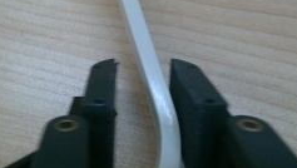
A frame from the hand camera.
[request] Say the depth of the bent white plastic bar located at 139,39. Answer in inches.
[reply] about 3.4 inches
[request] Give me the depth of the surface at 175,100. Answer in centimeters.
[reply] about 8.9 centimeters
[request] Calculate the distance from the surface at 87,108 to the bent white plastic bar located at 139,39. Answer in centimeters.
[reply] about 2.9 centimeters
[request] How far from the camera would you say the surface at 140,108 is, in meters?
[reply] about 0.121 meters
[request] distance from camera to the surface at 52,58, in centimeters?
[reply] about 12.2 centimeters
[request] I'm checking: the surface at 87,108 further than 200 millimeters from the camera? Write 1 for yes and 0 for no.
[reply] 0
